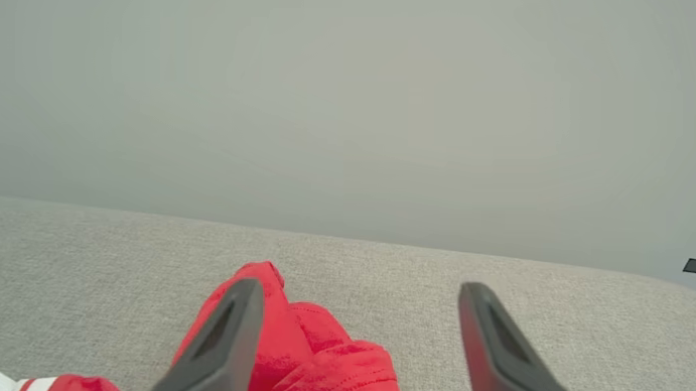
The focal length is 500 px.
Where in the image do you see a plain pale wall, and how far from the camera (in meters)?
(343, 39), 0.548 meters

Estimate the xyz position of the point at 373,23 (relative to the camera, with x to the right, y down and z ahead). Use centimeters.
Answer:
(2.6, -17.7, 53.7)

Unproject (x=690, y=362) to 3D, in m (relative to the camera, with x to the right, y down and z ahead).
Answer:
(0.233, 0.113, 0.324)

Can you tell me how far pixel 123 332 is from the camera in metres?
0.284

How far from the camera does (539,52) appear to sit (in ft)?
1.730

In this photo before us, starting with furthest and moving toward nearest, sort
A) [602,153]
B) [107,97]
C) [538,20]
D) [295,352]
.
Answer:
[107,97] → [602,153] → [538,20] → [295,352]

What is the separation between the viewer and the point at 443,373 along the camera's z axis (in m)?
0.282

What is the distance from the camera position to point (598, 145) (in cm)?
55.9

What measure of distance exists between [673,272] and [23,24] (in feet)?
2.773

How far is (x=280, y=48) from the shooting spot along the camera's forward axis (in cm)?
56.1

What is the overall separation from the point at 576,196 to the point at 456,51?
8.72 inches

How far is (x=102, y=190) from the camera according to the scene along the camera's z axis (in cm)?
67.6

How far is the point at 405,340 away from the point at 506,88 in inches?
13.51

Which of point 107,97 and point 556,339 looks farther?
point 107,97

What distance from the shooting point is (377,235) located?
2.110 ft

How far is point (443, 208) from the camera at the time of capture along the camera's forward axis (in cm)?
61.6

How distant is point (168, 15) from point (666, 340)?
1.853 feet

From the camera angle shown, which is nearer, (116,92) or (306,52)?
(306,52)
